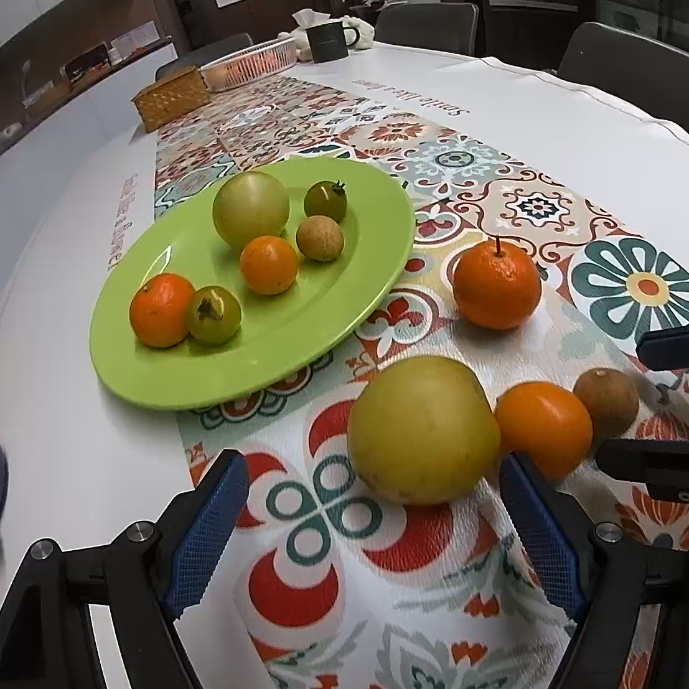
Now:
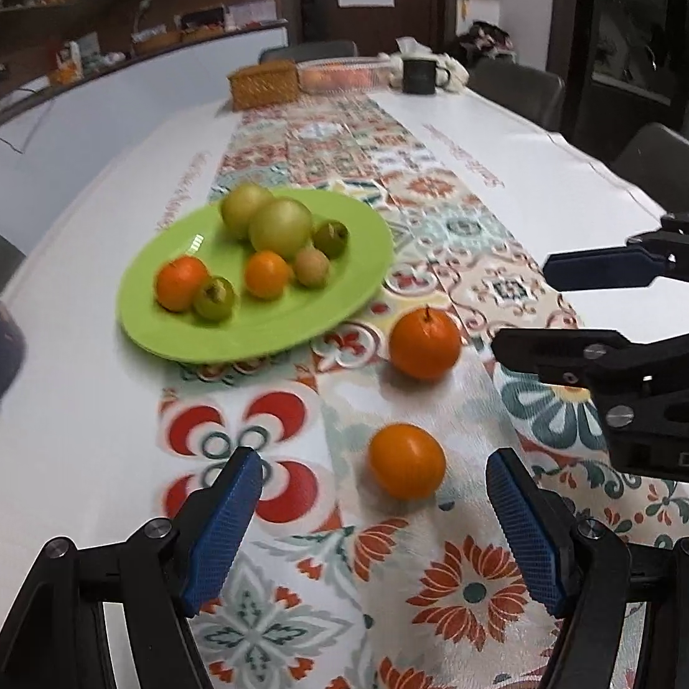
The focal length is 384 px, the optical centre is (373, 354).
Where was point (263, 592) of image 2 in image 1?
[435, 659]
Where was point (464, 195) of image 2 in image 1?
[435, 130]
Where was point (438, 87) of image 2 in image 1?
[349, 47]
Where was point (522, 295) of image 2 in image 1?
[553, 210]
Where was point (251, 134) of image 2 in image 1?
[175, 144]
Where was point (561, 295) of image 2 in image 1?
[587, 201]
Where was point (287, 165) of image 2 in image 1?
[229, 156]
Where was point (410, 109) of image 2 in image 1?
[331, 73]
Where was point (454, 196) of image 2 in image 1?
[426, 134]
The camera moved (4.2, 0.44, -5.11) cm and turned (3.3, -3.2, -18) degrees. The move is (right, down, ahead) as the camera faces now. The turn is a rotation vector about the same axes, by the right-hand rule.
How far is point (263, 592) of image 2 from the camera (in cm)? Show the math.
Same point in image 1: (435, 659)
Lens distortion: too large to triangulate
Estimated depth: about 14.2 cm
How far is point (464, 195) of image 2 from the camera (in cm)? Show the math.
Same point in image 1: (435, 130)
Lens distortion: too large to triangulate
Estimated depth: about 37.7 cm
